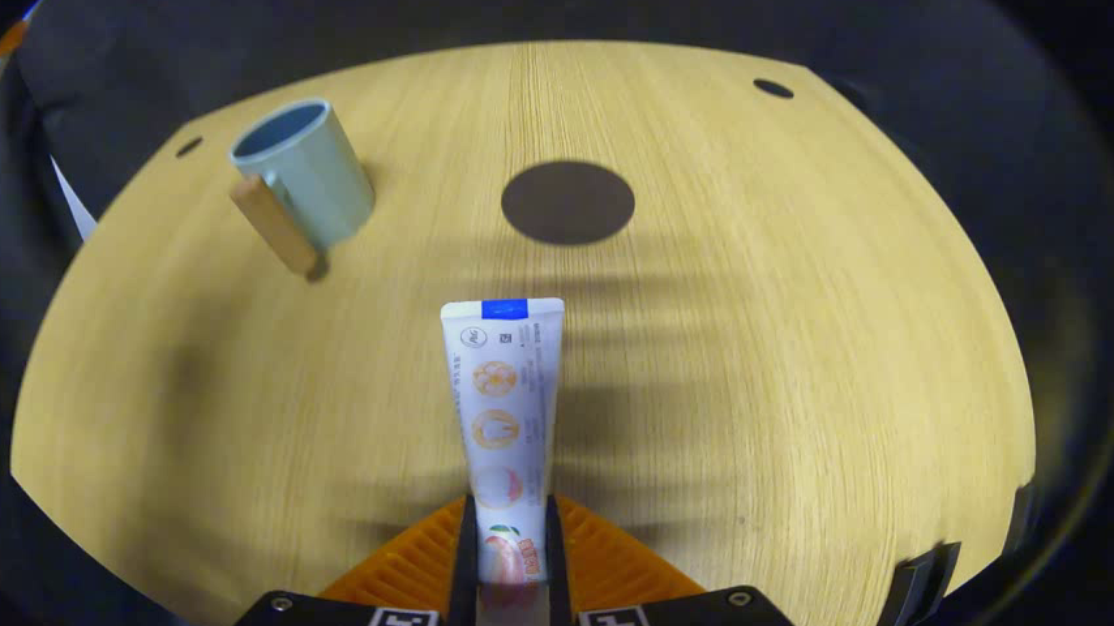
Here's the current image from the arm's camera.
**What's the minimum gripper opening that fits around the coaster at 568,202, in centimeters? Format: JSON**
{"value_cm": 8.9}

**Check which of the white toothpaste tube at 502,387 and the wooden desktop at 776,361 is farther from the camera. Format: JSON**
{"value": "wooden desktop"}

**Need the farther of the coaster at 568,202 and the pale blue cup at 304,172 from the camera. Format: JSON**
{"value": "coaster"}

